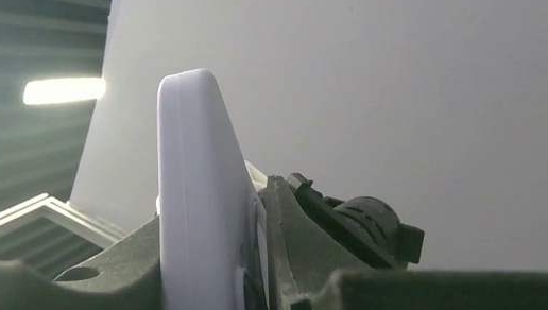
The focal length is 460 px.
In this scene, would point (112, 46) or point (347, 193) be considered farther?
point (112, 46)

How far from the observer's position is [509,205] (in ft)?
2.330

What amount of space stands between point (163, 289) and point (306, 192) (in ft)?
0.681

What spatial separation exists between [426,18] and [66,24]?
257.6cm

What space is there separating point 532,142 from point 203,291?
2.350 ft

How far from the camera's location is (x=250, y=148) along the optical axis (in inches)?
32.09

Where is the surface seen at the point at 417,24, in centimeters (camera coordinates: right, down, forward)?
(21.5, -19.5, 68.5)

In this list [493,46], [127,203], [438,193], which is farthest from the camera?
[127,203]

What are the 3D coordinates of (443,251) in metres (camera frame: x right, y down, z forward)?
(0.270, 0.153, 0.758)

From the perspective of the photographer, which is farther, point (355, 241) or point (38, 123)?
point (38, 123)

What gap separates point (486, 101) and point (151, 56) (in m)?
0.570

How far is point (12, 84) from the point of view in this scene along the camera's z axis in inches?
98.97

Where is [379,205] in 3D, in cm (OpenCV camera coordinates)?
(7.9, 3.8, 35.4)

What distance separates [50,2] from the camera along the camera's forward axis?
8.320 feet

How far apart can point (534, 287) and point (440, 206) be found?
751 mm

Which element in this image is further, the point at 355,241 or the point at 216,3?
the point at 216,3

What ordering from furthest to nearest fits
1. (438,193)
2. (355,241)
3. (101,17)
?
(101,17) > (438,193) > (355,241)

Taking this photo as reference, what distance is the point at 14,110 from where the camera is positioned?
8.507 feet

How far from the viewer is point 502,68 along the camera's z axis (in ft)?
2.187

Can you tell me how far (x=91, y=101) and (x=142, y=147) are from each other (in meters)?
2.533

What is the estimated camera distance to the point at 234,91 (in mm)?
800

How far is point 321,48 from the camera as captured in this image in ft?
2.418

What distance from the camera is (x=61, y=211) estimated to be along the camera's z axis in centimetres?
93.7
